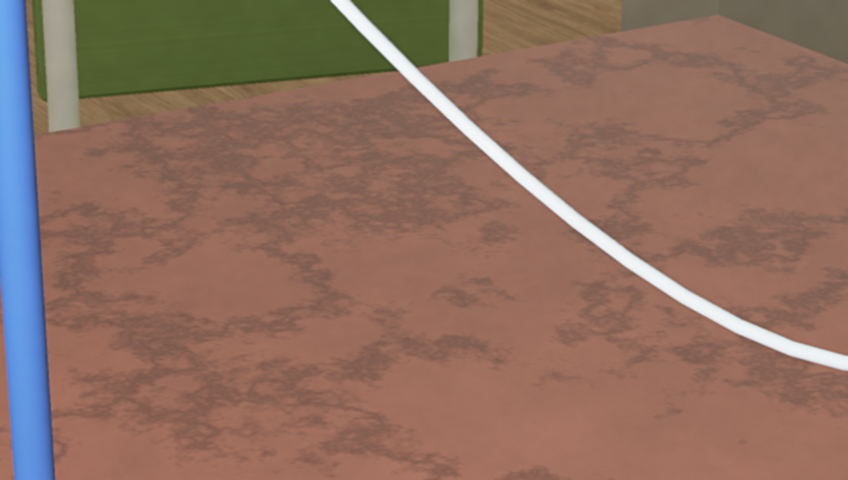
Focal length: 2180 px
Give me the depth of the spot at <4, 30>. [centimeters]
=> Depth: 61.6 centimetres.
Is distance camera to the spot at <126, 315> smaller than 70 centimetres?
=> no
How far into the scene is the spot at <5, 403>, counting from the camera, in centimeters?
=> The camera is 92.2 centimetres from the spot at <5, 403>.
How far away does the spot at <17, 425> sit from the point where this was shot, in centimeters?
=> About 66.3 centimetres from the camera.
How far is it from the spot at <7, 106> over to the spot at <17, 425>, in centimeters?
=> roughly 10.2 centimetres
At what distance from the camera does the spot at <7, 106> appear, in centimeters?
=> That's 62.4 centimetres.
